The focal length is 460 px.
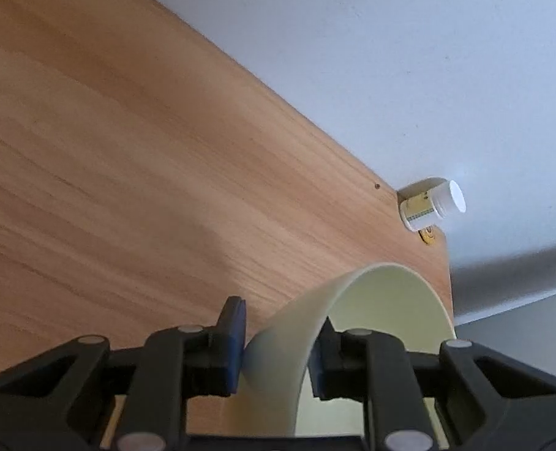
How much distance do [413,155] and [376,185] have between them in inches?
2.13

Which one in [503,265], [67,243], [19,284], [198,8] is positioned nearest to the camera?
[19,284]

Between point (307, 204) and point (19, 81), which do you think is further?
point (307, 204)

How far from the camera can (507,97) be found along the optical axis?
399mm

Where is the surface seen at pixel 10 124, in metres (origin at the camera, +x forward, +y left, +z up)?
(0.220, 0.149, 0.054)

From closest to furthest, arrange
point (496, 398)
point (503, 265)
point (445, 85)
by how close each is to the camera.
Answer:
point (496, 398) → point (445, 85) → point (503, 265)

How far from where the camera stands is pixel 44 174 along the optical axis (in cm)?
23.0

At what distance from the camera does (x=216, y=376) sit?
97mm

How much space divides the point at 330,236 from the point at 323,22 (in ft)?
0.61

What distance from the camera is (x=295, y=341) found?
11.3cm

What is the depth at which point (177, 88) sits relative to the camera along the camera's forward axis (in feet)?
1.08

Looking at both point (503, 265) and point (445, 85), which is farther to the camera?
point (503, 265)

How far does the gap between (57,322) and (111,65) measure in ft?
0.58

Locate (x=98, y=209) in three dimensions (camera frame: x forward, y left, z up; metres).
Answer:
(0.249, 0.102, 0.008)

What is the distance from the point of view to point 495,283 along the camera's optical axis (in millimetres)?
724

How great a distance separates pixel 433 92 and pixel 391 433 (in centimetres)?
39.9

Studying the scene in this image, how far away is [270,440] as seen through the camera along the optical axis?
6.3 centimetres

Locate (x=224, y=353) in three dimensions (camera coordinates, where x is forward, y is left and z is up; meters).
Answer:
(0.101, 0.012, -0.029)

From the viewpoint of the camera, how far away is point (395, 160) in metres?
0.49

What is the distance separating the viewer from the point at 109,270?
24.3 cm

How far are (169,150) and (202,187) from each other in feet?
0.11

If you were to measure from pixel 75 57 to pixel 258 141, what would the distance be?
16.7 cm

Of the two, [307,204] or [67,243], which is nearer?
[67,243]
